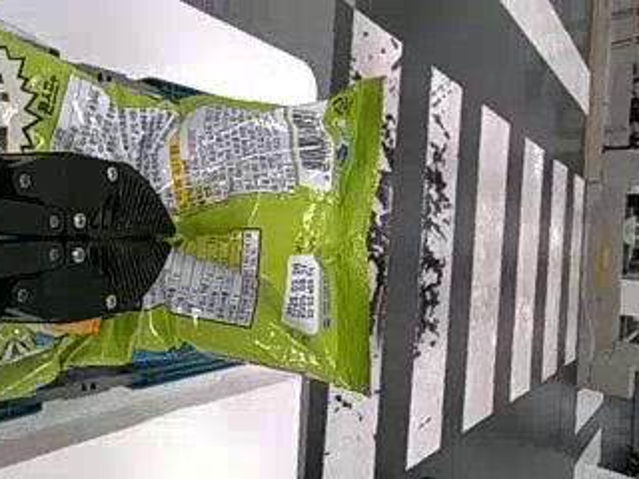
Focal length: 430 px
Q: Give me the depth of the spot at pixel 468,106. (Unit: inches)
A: 113.5
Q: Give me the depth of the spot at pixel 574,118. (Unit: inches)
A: 203.2
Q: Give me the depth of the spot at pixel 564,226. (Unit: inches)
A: 194.6
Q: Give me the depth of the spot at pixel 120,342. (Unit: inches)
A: 9.6
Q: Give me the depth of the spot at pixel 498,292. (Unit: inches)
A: 135.2
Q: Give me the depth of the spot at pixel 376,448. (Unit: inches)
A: 87.1
